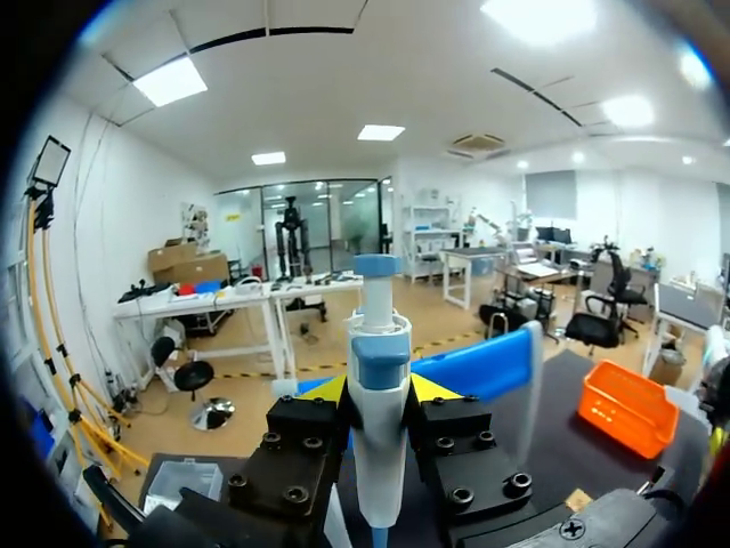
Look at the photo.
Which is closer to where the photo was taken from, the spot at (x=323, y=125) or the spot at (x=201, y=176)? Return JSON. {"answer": "spot at (x=323, y=125)"}
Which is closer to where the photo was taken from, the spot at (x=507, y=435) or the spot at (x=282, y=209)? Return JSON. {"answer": "spot at (x=507, y=435)"}
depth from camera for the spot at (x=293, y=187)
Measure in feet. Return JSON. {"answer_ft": 16.8}
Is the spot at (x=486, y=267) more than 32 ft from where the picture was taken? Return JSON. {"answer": false}
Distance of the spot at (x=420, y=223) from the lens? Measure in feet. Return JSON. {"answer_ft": 15.1}
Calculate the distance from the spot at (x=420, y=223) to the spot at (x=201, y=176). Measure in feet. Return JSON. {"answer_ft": 14.8}
